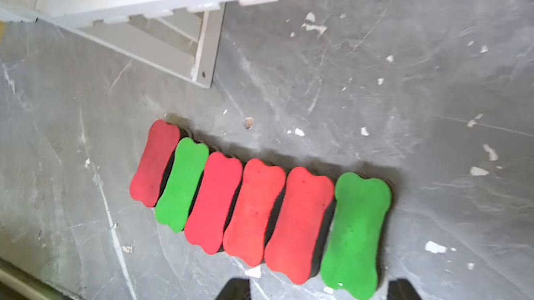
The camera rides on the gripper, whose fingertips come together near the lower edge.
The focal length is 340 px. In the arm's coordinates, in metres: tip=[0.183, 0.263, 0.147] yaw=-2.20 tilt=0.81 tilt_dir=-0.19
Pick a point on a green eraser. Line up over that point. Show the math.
Green eraser: at (355, 232)
Where the gripper would land: (404, 239)
Gap right in the picture ≈ -0.028 m
Gap up in the picture ≈ 0.004 m
Picture right, in the arm's axes = (cos(yaw), sin(yaw)) = (cos(-2.20), sin(-2.20)) = (-0.589, -0.808)
Picture up, in the arm's axes = (-sin(yaw), cos(yaw)) = (0.808, -0.589)
Move = gap right × picture right + gap up × picture up = -0.028 × (-0.589, -0.808) + 0.004 × (0.808, -0.589) = (0.020, 0.020) m
New position = tip + move = (0.183, 0.263) + (0.020, 0.020) = (0.203, 0.283) m
Length of the move = √(0.020² + 0.020²) = 0.028 m
Lined up already (within 0.02 m)? 0.028 ≥ 0.02, so no
